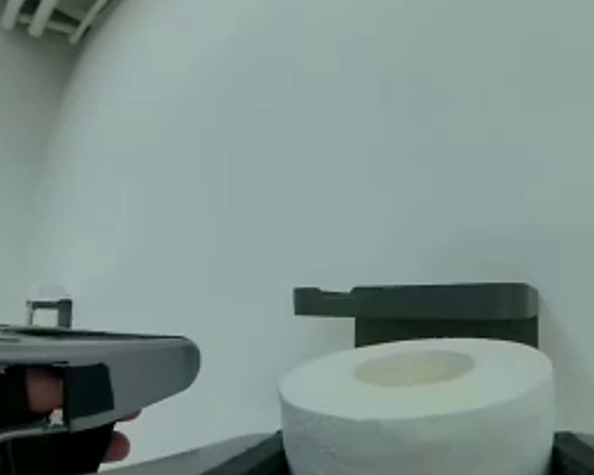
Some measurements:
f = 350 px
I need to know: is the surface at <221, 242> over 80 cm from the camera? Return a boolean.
false

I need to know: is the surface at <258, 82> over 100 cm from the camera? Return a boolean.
false

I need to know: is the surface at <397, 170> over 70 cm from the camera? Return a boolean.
false

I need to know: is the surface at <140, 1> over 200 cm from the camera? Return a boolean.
false

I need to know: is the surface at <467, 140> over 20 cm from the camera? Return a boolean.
true

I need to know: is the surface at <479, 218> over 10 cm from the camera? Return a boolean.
true

